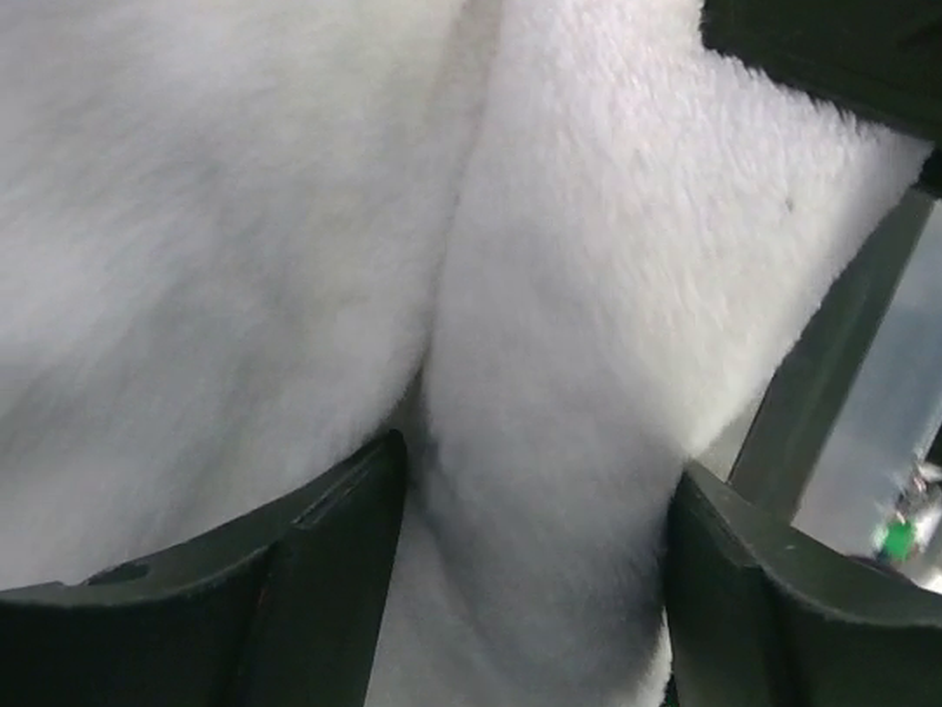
what's the side-to-side gap from the fingers to the towel at (306, 183)
A rough figure will do.
Left: 4 cm
After a 4.3 cm push forward along its pointing axis, is the end effector still shy of the towel at (306, 183)? Reply YES or NO.
NO
